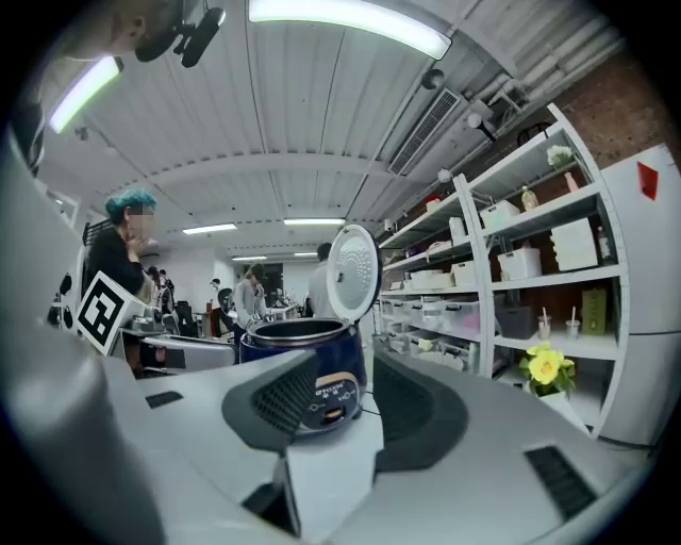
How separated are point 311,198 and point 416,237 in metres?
2.028

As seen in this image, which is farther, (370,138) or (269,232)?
(269,232)

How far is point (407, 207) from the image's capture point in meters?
2.778

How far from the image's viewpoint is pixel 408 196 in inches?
112.70

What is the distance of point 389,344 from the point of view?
226.3cm

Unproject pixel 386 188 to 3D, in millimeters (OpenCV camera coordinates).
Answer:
(780, -1539, 2683)

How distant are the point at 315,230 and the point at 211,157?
304.1 centimetres

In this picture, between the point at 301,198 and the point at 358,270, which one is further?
the point at 301,198

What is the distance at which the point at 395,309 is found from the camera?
6.991ft

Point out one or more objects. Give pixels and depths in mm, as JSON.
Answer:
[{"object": "cooker", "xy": [322, 366], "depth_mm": 238}]

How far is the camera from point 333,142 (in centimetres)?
165.3

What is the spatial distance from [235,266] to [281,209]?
3411mm

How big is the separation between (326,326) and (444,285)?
146.1 centimetres

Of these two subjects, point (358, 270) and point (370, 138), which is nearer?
point (358, 270)

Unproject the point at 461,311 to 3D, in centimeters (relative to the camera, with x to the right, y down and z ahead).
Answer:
(100.8, 32.8, 118.4)

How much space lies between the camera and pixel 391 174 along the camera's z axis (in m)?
2.049

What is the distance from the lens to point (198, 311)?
12.467 feet

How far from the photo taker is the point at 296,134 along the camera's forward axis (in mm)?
1477
